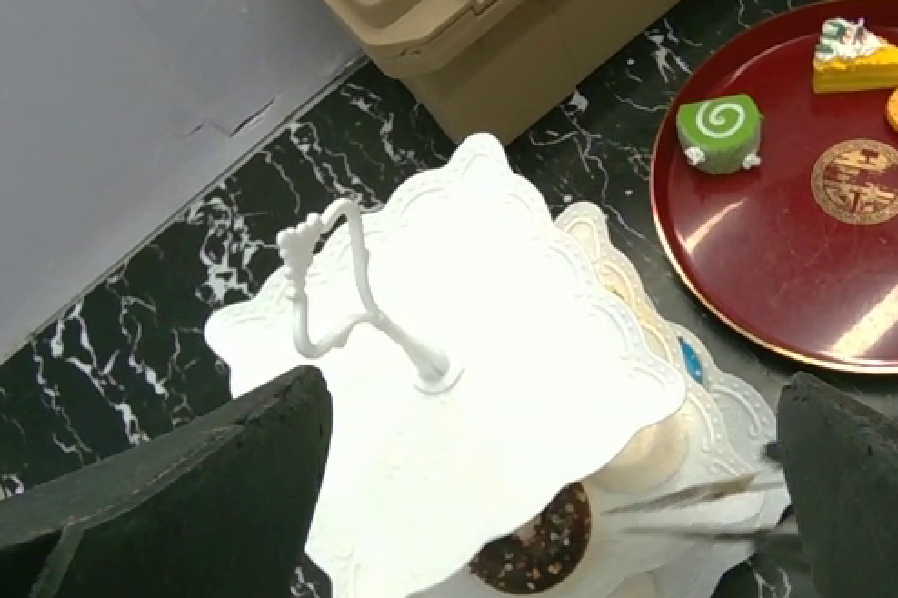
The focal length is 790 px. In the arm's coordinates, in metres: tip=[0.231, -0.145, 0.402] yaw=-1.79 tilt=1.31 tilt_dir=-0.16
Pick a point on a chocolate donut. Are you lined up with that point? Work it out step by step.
Chocolate donut: at (528, 560)
Spot straight below the gripper: (665, 535)
Gap right in the image ≈ -0.063 m
Gap up in the image ≈ -0.012 m
Image right, in the arm's axes = (cos(yaw), sin(yaw)) = (cos(-1.79), sin(-1.79)) = (-0.217, -0.976)
Image up, in the arm's axes = (-sin(yaw), cos(yaw)) = (0.976, -0.217)
Move = gap right * image right + gap up * image up = -0.063 * (-0.217, -0.976) + (-0.012) * (0.976, -0.217) = (0.002, 0.064) m
Goal = tip + move = (0.231, -0.145) + (0.002, 0.064) = (0.233, -0.081) m
Length of the move = sqrt(0.002^2 + 0.064^2) = 0.064 m
Lined up (within 0.02 m)? 0.064 >= 0.02, so no
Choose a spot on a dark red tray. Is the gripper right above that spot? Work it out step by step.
Dark red tray: at (864, 299)
Spot straight below the gripper: (665, 535)
Gap right in the image ≈ 0.131 m
Gap up in the image ≈ 0.167 m
Image right, in the arm's axes = (cos(yaw), sin(yaw)) = (cos(-1.79), sin(-1.79)) = (-0.217, -0.976)
Image up, in the arm's axes = (-sin(yaw), cos(yaw)) = (0.976, -0.217)
Move = gap right * image right + gap up * image up = 0.131 * (-0.217, -0.976) + 0.167 * (0.976, -0.217) = (0.135, -0.164) m
Goal = tip + move = (0.231, -0.145) + (0.135, -0.164) = (0.366, -0.309) m
Length of the move = sqrt(0.135^2 + (-0.164)^2) = 0.212 m
Lined up (within 0.02 m)? 0.212 >= 0.02, so no
